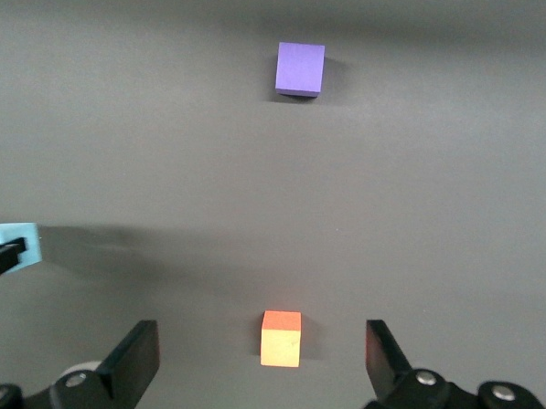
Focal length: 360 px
Q: What's the depth of the orange block near [282, 339] in this frame? (in centimetres)
A: Around 54.0cm
Q: Identify whichever of the spot at [429, 321] and the spot at [1, 391] lies farther from the camera.
A: The spot at [429, 321]
Q: Quick one: depth of the spot at [246, 114]? (in centimetres)
A: Around 54.5cm
Q: Which one's further back, the spot at [243, 39] or the spot at [172, 382]?
A: The spot at [172, 382]
Q: Seen from the camera, which is farther off, the spot at [524, 403] or the spot at [154, 353]?
A: The spot at [154, 353]
Q: I'd like to know the distance between the spot at [246, 114] and the spot at [243, 39]. (in centimetres)
A: Around 10.9cm
